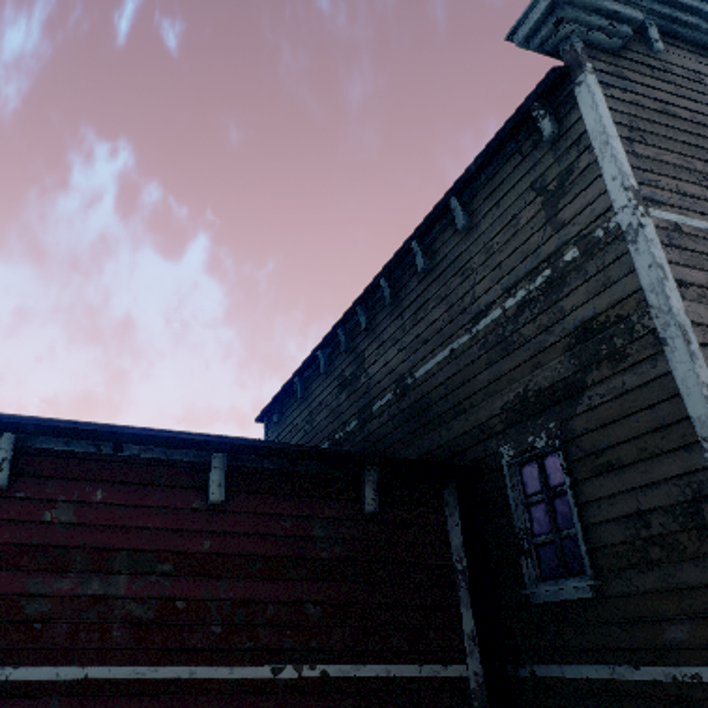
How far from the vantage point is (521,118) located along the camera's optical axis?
7.80m

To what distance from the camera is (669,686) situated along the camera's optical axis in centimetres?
537

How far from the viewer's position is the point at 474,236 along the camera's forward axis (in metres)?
8.67

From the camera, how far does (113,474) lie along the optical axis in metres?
5.83

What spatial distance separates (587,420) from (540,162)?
10.6ft

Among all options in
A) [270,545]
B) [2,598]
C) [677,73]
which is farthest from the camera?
[677,73]

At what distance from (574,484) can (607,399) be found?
3.09 ft

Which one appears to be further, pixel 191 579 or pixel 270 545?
pixel 270 545

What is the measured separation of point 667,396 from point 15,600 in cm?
603

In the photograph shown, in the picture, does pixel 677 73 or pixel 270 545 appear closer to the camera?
pixel 270 545

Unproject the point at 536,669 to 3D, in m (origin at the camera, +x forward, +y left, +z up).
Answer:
(6.64, -1.83, -3.26)

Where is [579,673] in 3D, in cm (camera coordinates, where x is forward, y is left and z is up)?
(616, -209, -302)

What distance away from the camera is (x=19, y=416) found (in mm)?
6756

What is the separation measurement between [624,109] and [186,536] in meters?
6.66

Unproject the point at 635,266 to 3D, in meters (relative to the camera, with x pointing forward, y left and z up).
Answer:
(6.16, -2.63, 0.84)

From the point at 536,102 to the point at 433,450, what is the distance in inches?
187

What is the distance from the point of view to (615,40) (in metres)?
7.63

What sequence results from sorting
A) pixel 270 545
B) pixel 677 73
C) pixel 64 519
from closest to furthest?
1. pixel 64 519
2. pixel 270 545
3. pixel 677 73

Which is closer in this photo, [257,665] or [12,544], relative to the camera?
[12,544]

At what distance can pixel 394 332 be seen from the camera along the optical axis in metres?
10.5

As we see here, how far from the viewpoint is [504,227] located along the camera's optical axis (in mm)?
8108

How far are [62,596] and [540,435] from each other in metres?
5.17

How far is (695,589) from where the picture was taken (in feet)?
17.4
